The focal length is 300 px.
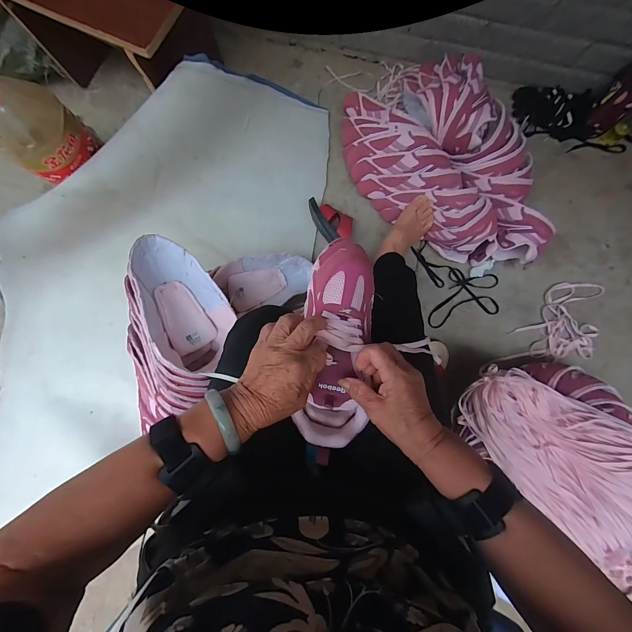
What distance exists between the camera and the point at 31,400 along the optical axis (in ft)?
2.475

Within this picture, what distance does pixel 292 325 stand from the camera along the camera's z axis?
1.072 ft

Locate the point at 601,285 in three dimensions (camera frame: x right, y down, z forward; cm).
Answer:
(71.5, -7.6, 74.1)

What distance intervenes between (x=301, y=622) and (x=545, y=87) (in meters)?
1.156

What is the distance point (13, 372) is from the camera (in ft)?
2.534

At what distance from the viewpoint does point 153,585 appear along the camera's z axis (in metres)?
0.261

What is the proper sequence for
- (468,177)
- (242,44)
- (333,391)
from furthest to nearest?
(242,44) > (468,177) > (333,391)

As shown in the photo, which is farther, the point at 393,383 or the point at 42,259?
the point at 42,259

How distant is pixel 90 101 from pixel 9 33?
0.185 m

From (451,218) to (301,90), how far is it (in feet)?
1.867

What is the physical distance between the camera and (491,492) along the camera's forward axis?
0.848ft

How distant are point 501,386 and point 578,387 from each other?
0.194m

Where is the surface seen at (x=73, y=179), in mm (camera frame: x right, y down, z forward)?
(-544, -307, 664)

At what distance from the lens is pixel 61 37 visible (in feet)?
2.456

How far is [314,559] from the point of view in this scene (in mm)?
251

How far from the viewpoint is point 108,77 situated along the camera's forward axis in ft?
2.760

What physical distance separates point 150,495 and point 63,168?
2.478 ft

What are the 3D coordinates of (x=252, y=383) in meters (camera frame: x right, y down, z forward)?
(-0.065, 0.068, 0.300)

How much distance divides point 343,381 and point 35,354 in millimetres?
889

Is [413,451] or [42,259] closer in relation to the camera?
[413,451]

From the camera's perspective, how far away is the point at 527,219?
0.655m

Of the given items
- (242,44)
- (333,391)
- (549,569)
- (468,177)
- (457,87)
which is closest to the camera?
(549,569)

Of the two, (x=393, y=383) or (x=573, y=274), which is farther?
(x=573, y=274)
